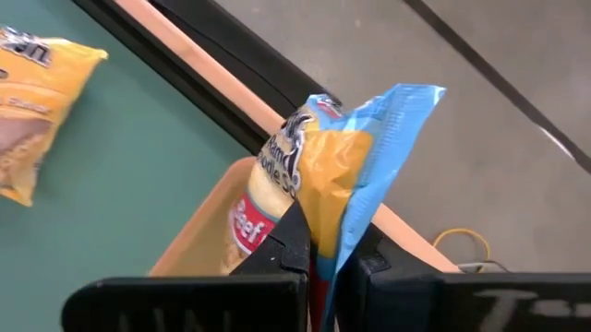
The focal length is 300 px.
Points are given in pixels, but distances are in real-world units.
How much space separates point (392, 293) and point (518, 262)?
161.9 centimetres

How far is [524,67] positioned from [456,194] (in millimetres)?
760

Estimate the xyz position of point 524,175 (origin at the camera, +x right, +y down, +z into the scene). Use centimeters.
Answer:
(104.8, 4.2, 136.3)

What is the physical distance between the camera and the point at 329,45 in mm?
1248

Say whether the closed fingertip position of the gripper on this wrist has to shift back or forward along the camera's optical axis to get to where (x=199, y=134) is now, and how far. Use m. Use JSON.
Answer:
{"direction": "forward", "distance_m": 0.150}

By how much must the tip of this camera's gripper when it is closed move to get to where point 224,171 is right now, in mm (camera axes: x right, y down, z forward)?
(-70, -14, 151)

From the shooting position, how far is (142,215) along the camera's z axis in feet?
0.798

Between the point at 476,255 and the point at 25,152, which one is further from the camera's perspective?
the point at 476,255

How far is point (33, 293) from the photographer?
0.222 m

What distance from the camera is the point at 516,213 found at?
1326 mm

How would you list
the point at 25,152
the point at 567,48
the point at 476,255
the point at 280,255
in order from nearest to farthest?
the point at 280,255 → the point at 25,152 → the point at 476,255 → the point at 567,48

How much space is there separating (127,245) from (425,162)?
1236 millimetres

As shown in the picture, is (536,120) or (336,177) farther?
(536,120)

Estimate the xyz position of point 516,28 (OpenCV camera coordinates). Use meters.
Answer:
(1.104, -0.685, 1.482)

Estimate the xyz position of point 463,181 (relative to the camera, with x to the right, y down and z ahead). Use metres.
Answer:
(0.727, 0.064, 1.293)

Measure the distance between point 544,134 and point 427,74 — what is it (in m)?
0.658

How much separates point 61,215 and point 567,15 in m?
2.242

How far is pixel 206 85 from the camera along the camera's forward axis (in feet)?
0.828

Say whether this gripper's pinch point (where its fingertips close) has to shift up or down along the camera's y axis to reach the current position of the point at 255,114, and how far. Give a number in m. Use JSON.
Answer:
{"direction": "up", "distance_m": 0.063}

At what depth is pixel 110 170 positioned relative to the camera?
0.795 ft

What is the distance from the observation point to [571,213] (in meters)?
1.385

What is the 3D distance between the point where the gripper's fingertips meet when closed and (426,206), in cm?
126.0

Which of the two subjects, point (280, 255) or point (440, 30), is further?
point (440, 30)

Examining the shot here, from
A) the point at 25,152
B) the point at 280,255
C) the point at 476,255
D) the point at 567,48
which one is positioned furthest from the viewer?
the point at 567,48

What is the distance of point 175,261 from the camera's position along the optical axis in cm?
24.1

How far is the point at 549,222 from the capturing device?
1.356 meters

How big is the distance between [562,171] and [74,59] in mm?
1861
